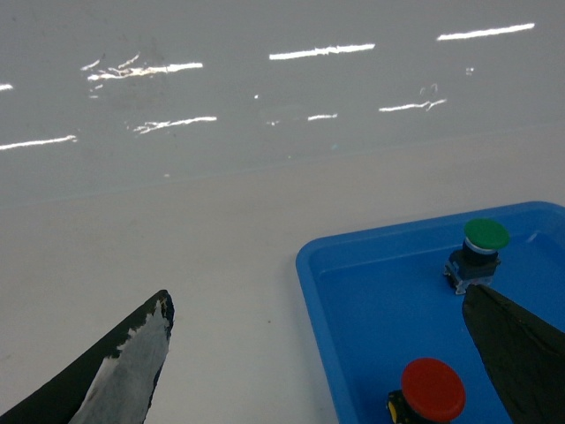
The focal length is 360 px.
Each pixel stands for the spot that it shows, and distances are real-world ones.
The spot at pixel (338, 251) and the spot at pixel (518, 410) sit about thirty-one centimetres from each other.
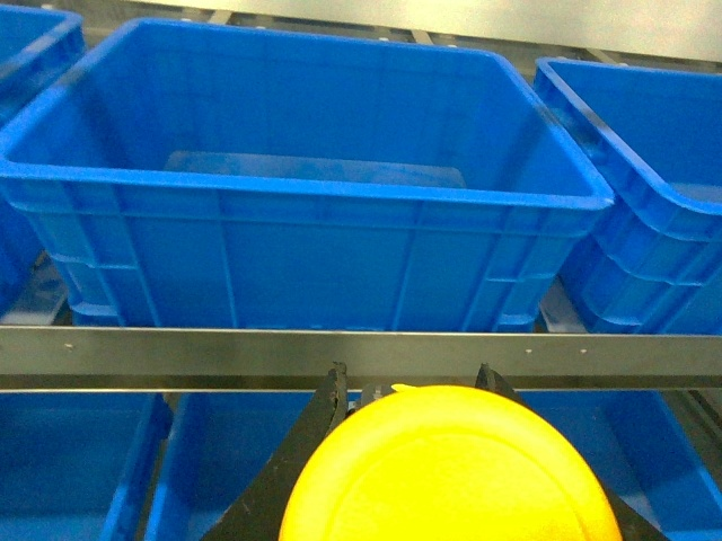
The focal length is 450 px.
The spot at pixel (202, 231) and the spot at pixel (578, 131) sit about thirty-eight centimetres from each other.
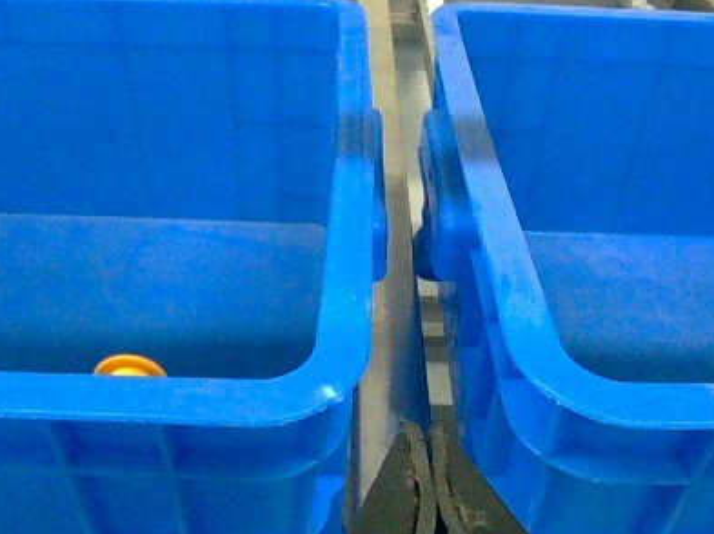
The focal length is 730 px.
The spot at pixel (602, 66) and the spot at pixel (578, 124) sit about four centimetres from each other.
